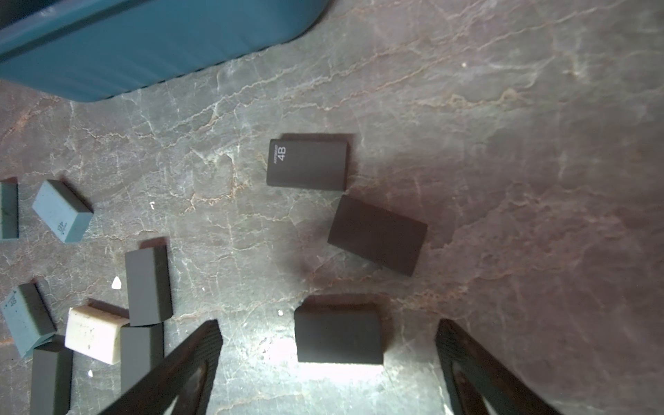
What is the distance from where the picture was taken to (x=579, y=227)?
10.3 cm

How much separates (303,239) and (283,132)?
6.1 cm

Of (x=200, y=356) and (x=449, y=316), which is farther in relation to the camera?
(x=449, y=316)

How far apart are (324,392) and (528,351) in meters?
0.101

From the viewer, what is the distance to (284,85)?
142 mm

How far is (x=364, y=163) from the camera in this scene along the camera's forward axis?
12.8 cm

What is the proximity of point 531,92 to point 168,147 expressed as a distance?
21.4cm

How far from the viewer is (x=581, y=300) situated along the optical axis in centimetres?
10.2

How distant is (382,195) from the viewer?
0.125 metres

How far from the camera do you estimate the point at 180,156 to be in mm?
158

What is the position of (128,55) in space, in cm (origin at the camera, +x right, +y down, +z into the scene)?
(-10.7, -7.4, 12.4)

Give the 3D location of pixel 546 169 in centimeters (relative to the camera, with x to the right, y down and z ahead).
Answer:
(10.1, -1.5, 10.8)

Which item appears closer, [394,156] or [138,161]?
[394,156]

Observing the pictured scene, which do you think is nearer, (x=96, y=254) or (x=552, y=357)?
(x=552, y=357)

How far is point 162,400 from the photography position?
6.5cm

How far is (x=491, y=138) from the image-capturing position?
0.114 metres

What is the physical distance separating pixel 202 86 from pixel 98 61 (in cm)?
5.1
